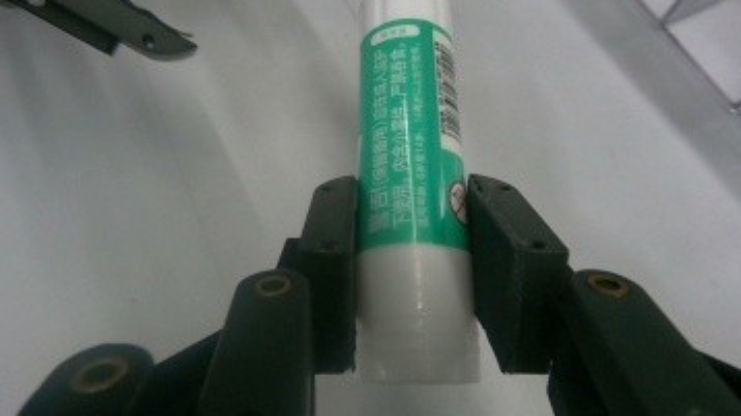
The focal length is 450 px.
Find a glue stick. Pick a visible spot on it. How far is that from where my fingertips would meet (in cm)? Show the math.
Where the fingertips would meet: at (407, 214), depth ≈ 11.2 cm
Glue stick: at (417, 323), depth ≈ 7.8 cm
Ahead = object depth - fingertip depth = 7.8 - 11.2 = -3.4 cm
Right of the fingertips ≈ -0.1 cm
Down from the fingertips ≈ 1.7 cm
Total distance = √(ahead² + right² + down²) = √((-3.4)² + (-0.1)² + 1.7²) = 3.8 cm
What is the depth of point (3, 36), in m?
0.20
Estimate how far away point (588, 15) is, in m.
0.18
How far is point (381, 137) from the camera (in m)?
0.09
